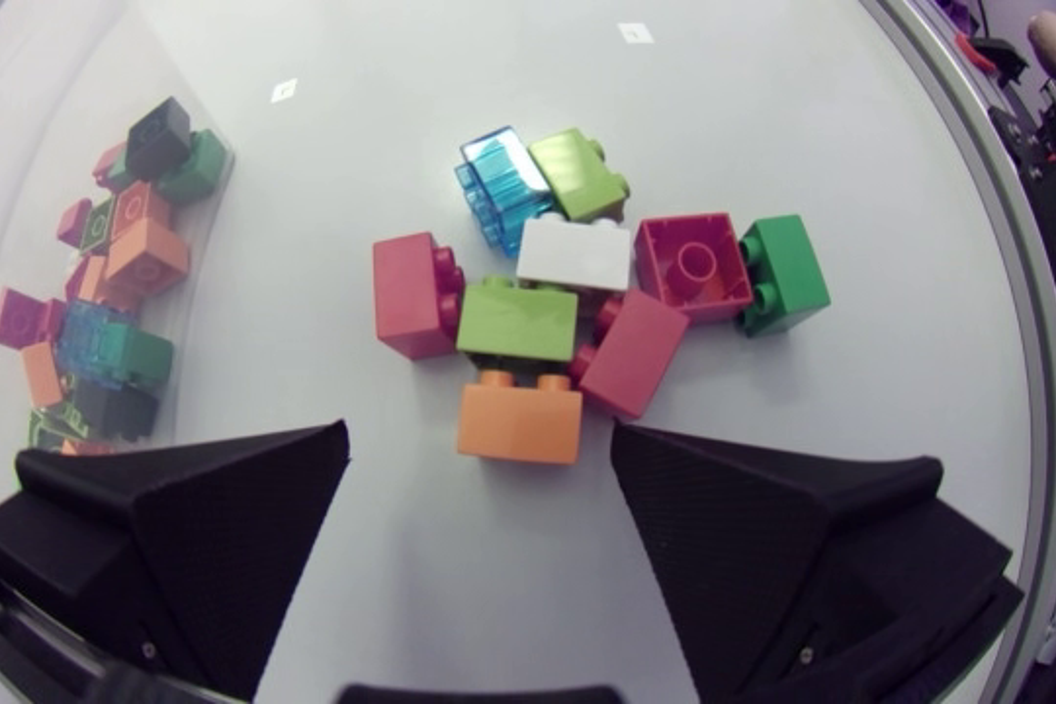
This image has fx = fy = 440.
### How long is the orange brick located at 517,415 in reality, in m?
0.031

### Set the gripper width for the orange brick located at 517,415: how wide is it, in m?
0.019

